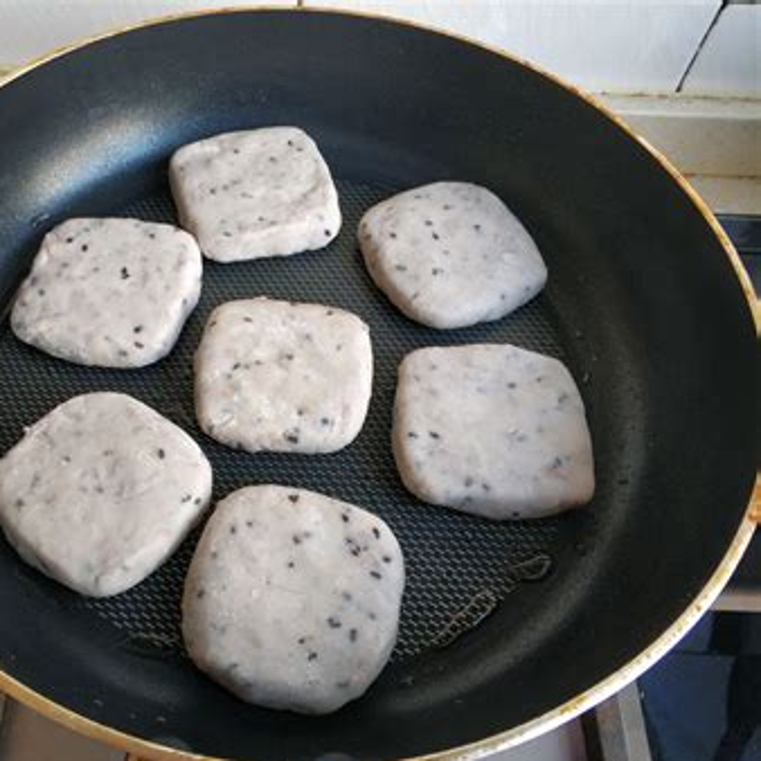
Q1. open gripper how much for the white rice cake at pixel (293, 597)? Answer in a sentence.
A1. I'd put it at 70mm.

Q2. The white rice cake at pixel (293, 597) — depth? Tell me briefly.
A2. Somewhere near 465mm.

